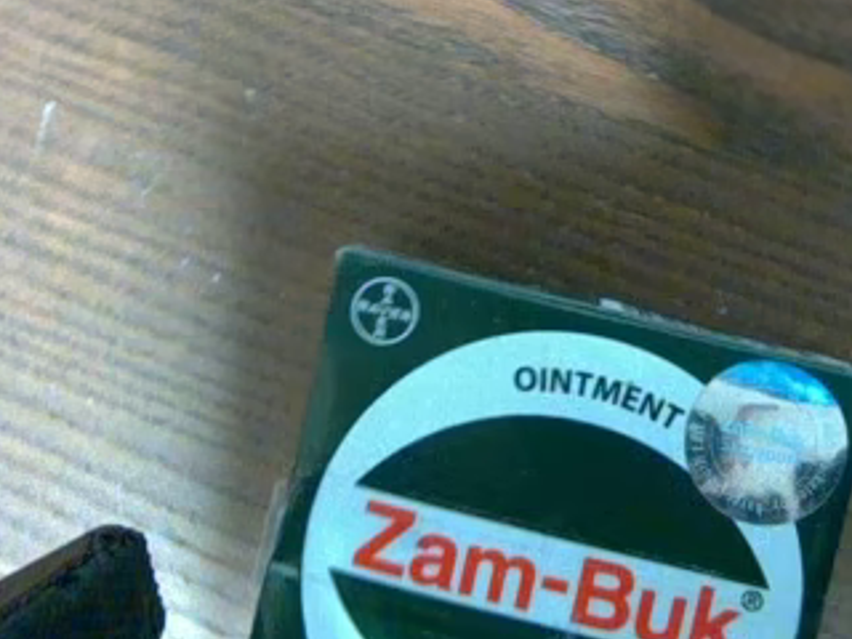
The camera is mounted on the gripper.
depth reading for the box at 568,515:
10 cm
